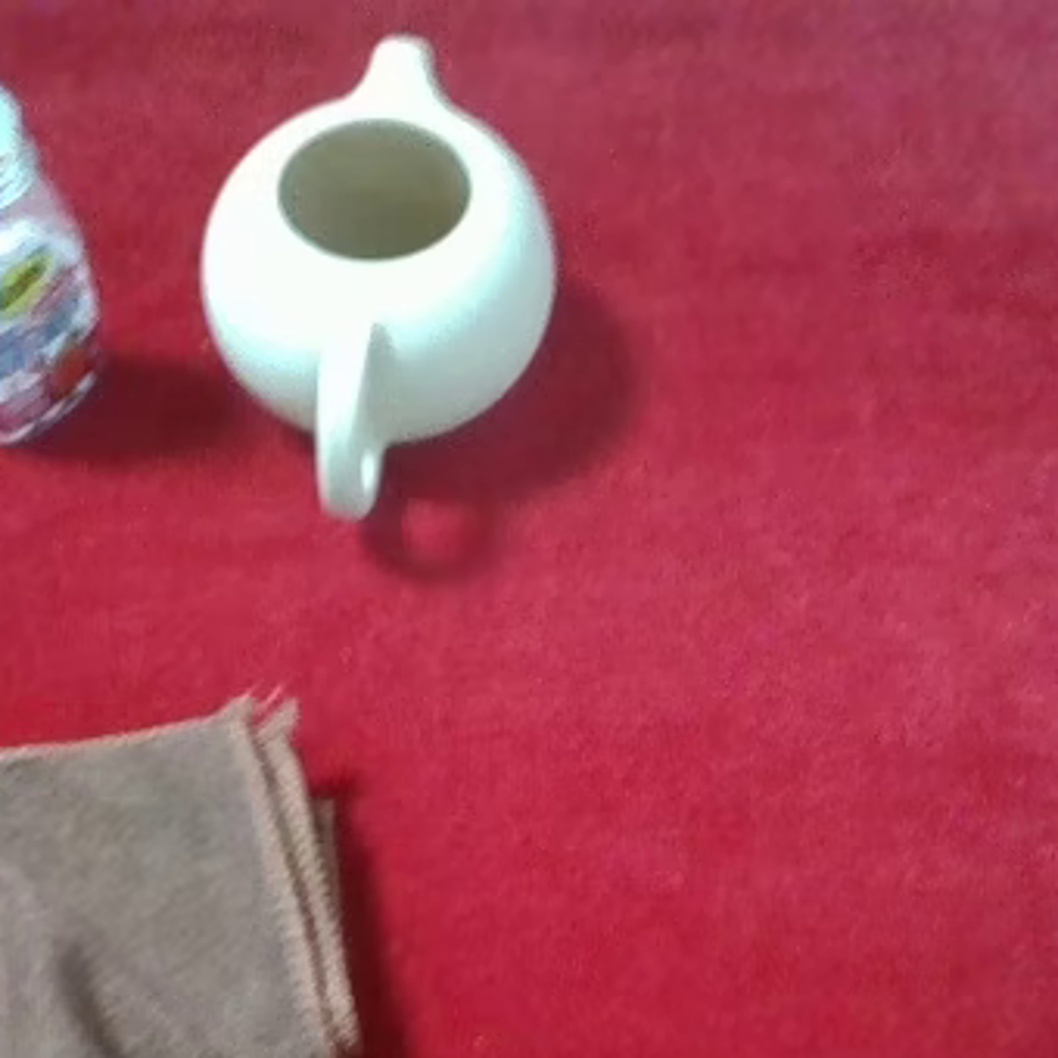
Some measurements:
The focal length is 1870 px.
Looking at the picture, what's the actual width of the teapot? Tell me briefly. Answer: The teapot has a width of 8.7 cm.
What's the distance to the teapot from the camera position? Tell me briefly. Answer: Along the camera's viewing axis, the teapot is 48.9 cm out.
